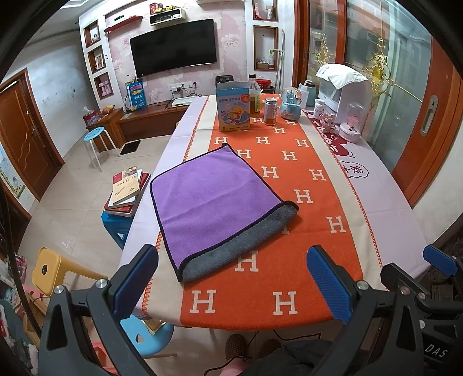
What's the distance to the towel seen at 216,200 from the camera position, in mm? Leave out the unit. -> 440
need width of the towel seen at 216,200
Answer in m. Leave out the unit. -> 0.292
